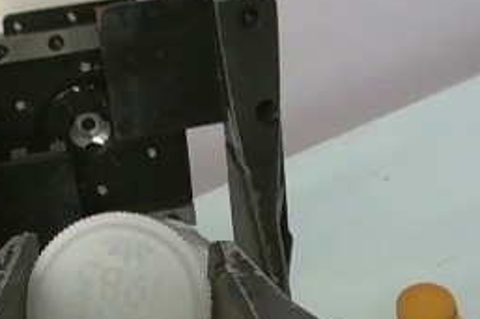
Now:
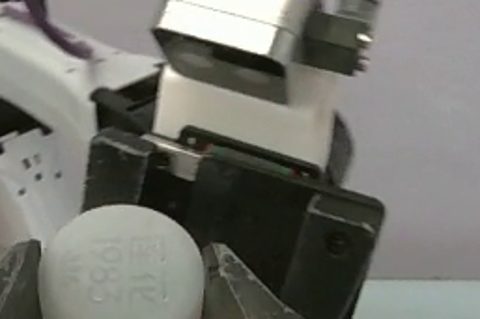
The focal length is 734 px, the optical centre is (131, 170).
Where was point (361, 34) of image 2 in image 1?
moved
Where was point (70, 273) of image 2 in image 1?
moved
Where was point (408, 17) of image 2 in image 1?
out of view
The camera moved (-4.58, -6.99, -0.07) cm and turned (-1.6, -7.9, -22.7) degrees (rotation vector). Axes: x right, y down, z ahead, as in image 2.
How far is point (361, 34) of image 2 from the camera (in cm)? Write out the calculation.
Match in image 1: it moved, so can't triangulate
Depth by eye ≈ 20.8 cm
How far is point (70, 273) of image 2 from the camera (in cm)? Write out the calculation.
Match in image 1: it moved, so can't triangulate
Depth by eye ≈ 13.7 cm
